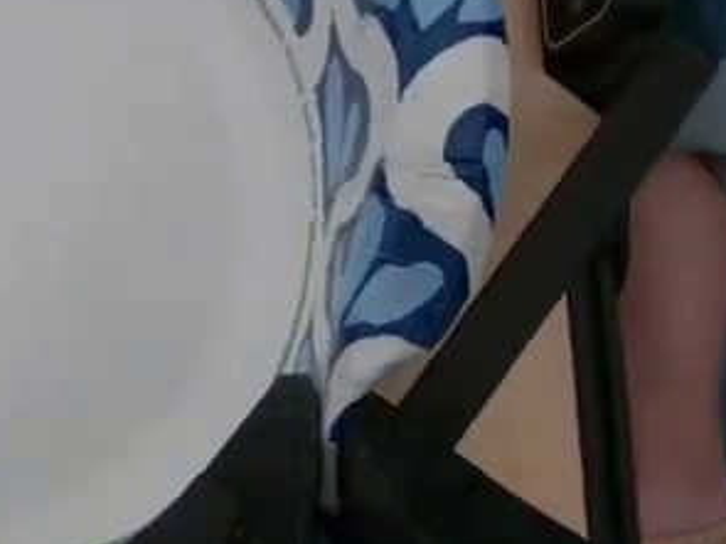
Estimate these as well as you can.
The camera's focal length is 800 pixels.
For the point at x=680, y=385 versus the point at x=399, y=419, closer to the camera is the point at x=399, y=419.
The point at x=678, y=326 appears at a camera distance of 40 cm.
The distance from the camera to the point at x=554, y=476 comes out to 35 cm.
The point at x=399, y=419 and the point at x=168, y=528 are 3 cm apart.
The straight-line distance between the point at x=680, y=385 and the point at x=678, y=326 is 3 cm.
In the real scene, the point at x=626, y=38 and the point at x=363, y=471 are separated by 30 cm, point to point.
